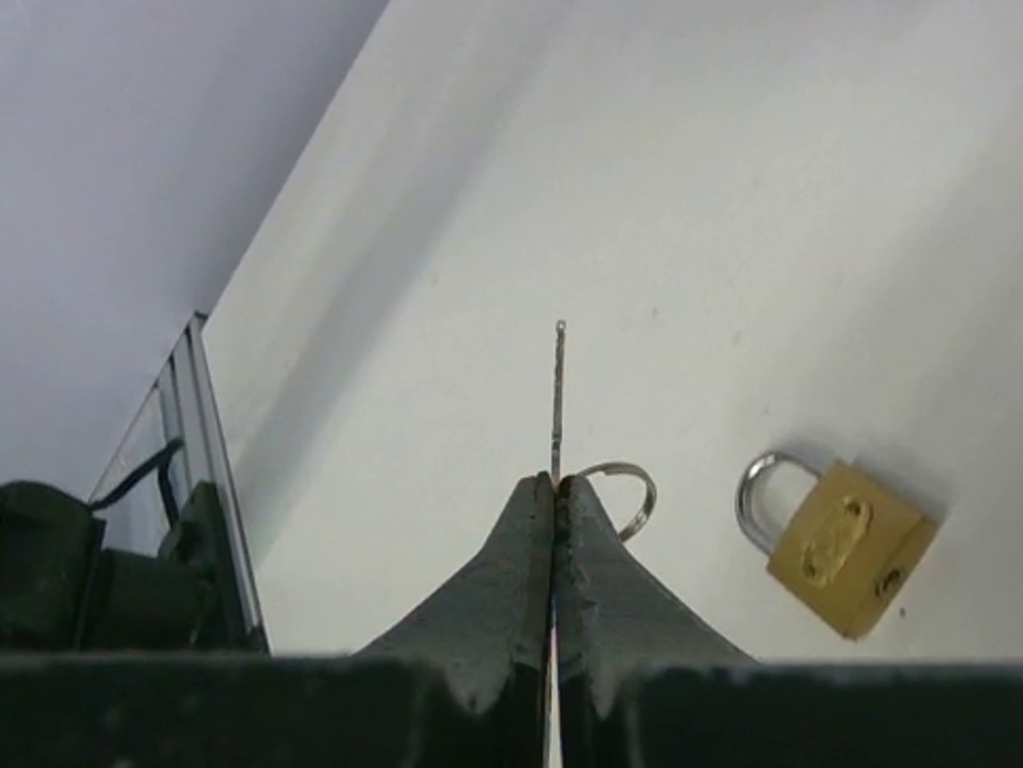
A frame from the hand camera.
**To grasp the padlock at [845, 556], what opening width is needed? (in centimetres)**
Best guess: 3.6cm.

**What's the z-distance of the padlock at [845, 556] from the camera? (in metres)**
I'd say 0.232m.

